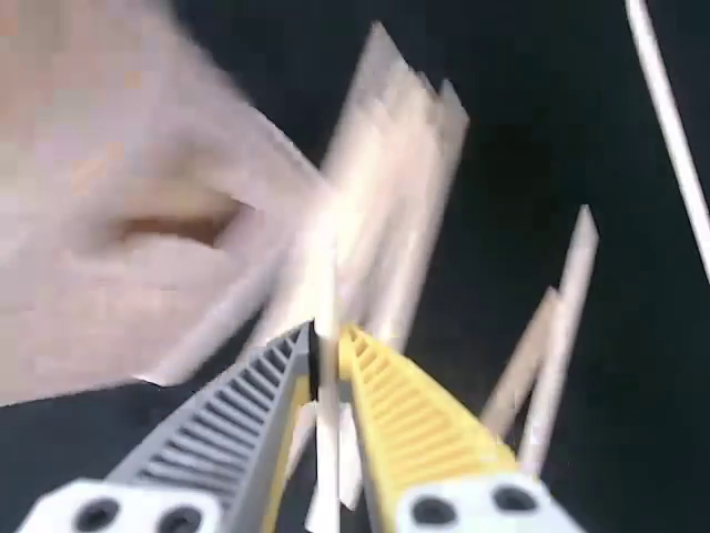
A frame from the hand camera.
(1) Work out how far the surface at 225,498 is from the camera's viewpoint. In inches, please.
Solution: 3.0 inches
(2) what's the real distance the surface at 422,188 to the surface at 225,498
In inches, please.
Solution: 8.2 inches
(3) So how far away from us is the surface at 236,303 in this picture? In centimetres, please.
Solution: 26.1 centimetres
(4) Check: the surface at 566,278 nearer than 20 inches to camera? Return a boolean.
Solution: true
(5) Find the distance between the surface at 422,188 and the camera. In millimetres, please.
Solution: 260 millimetres
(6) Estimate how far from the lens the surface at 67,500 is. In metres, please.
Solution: 0.070 metres
